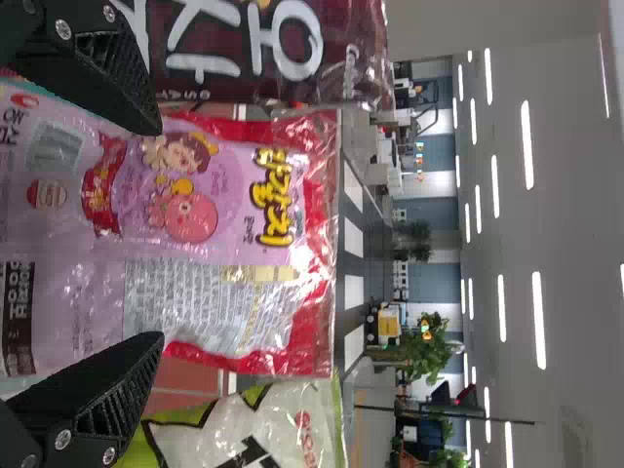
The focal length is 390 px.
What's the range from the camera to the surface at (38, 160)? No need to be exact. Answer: ~16 centimeters
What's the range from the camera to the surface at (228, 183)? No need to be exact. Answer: ~20 centimeters
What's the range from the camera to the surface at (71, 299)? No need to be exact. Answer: ~17 centimeters
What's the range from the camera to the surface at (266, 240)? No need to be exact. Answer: ~21 centimeters
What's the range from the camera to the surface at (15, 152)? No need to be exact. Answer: ~16 centimeters
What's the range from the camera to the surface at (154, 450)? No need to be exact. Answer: ~21 centimeters
